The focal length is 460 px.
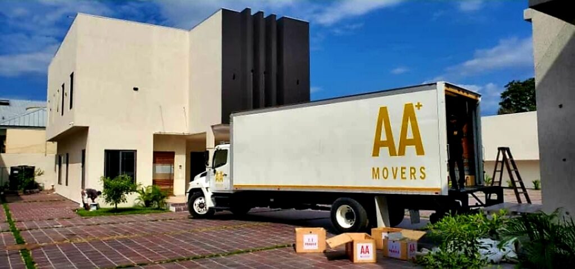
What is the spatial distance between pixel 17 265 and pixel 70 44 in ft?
45.4

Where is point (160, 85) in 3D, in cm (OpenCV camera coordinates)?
(-524, -201, 1916)

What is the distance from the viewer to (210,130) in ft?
57.4

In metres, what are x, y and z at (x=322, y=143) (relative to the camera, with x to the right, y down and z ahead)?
(0.83, 0.22, 11.13)

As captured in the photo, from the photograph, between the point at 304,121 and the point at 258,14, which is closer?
the point at 304,121

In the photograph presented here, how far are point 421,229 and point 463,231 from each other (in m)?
5.49

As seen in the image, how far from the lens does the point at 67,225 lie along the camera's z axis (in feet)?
43.3

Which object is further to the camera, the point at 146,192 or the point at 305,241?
the point at 146,192

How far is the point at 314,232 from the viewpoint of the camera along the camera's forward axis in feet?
28.7

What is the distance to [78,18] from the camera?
58.5 ft

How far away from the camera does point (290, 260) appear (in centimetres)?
805

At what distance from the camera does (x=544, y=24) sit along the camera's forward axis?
291 inches

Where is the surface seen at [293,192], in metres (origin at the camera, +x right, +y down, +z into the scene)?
(0.15, 1.50, 12.10)

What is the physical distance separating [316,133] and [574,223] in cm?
585

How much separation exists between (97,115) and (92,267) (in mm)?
11538

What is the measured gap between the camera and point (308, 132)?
11438mm

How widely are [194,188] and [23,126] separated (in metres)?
28.4

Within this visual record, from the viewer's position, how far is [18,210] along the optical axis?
17875 millimetres

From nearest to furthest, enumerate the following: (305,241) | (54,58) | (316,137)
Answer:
(305,241) → (316,137) → (54,58)

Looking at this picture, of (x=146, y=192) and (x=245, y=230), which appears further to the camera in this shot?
(x=146, y=192)

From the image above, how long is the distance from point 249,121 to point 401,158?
480 centimetres

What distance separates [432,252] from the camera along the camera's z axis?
711 cm

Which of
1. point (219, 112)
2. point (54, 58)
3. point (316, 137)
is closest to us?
point (316, 137)
